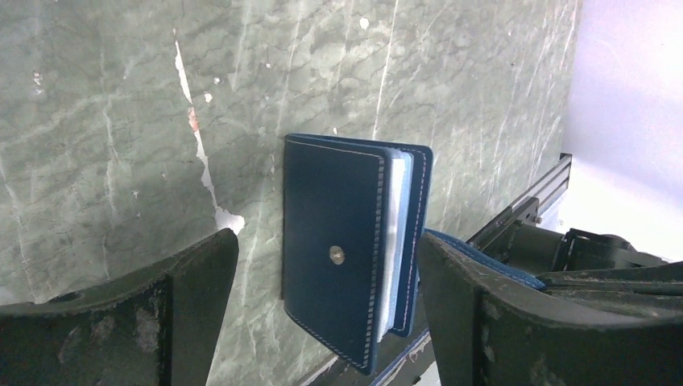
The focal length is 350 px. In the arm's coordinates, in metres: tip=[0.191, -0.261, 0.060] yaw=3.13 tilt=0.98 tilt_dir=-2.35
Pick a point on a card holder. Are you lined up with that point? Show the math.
Card holder: pixel (357, 180)
Going straight down, the gripper lands at: (255, 209)
Gap right in the picture ~ 0.020 m
Gap up in the picture ~ 0.021 m
Picture right, in the arm's axes = (cos(yaw), sin(yaw)) = (cos(3.13), sin(3.13)) = (-1.000, 0.012)
Picture up, in the arm's axes = (-sin(yaw), cos(yaw)) = (-0.012, -1.000)
Move = gap right * picture right + gap up * picture up = 0.020 * (-1.000, 0.012) + 0.021 * (-0.012, -1.000) = (-0.020, -0.021) m
Target = tip + move = (0.191, -0.261) + (-0.020, -0.021) = (0.171, -0.282) m
Distance to move = sqrt((-0.020)**2 + (-0.021)**2) = 0.029 m
Lined up (within 0.02 m)? 0.029 >= 0.02, so no
